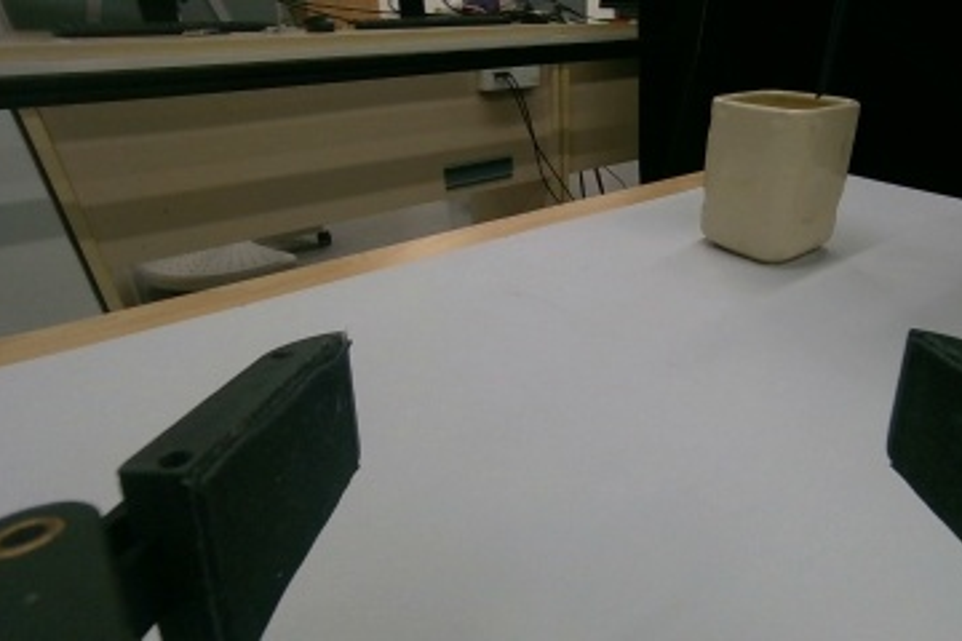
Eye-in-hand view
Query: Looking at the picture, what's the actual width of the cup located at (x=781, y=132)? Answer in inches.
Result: 3.7 in.
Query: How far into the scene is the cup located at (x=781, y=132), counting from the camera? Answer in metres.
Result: 0.370 m.
